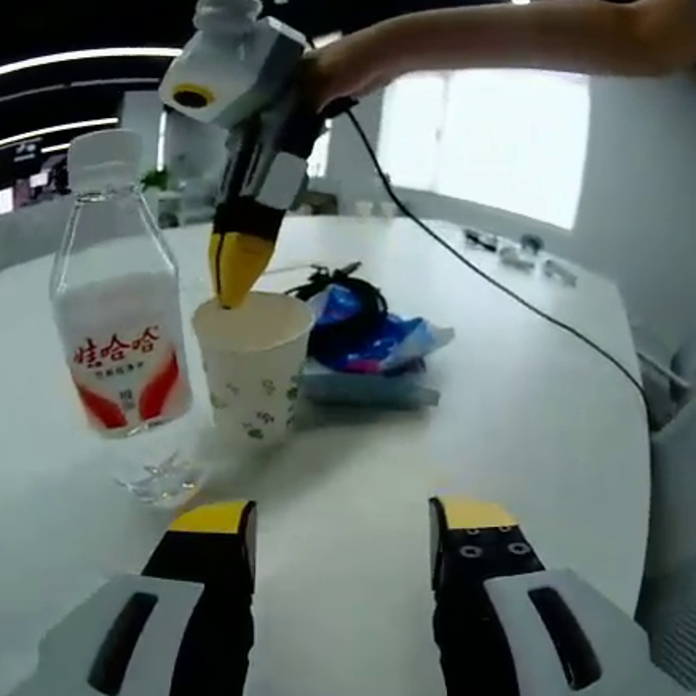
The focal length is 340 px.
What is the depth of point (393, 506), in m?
0.176
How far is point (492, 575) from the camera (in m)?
0.068
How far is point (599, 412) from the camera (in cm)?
26.7
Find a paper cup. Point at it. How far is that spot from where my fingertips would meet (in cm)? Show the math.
Where the fingertips would meet: pixel (326, 489), depth ≈ 12.4 cm
Paper cup: pixel (237, 351), depth ≈ 16.3 cm
Ahead = object depth − fingertip depth = 16.3 − 12.4 = 3.9 cm
Right of the fingertips ≈ -4.5 cm
Down from the fingertips ≈ -5.4 cm
Distance = √(ahead² + right² + down²) = √(3.9² + (-4.5)² + (-5.4)²) = 8.0 cm
